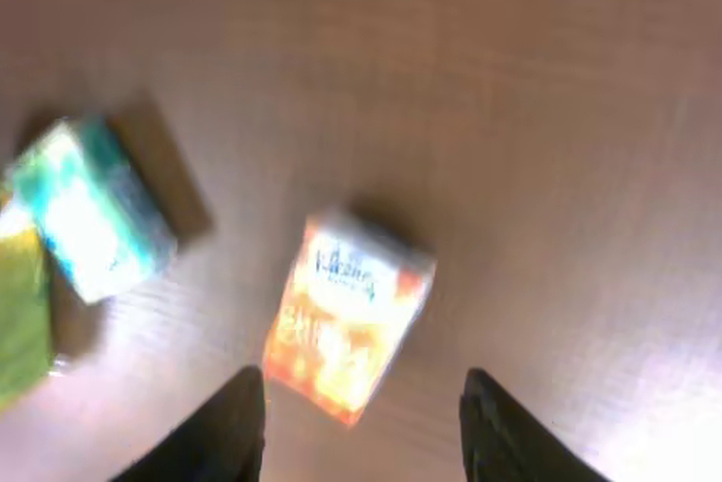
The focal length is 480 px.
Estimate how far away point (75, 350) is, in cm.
29.4
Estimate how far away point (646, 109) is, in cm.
16.4
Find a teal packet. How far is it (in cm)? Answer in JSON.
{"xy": [76, 183], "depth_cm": 22.0}
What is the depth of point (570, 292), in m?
0.19
